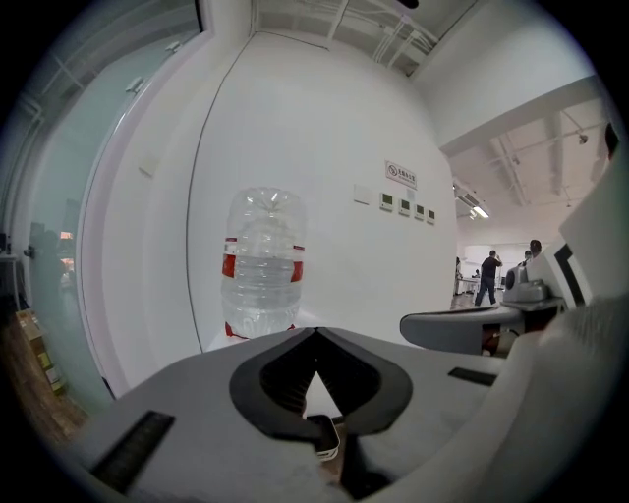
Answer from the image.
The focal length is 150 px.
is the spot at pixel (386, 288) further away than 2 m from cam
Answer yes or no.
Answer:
no
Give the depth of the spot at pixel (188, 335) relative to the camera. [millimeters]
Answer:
~475 mm
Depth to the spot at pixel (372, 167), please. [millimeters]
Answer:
~723 mm
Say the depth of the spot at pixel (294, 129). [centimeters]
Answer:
~60.7 cm
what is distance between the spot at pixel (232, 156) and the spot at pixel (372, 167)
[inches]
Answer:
~27.9 in
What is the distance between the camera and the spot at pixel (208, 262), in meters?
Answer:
~0.513 m
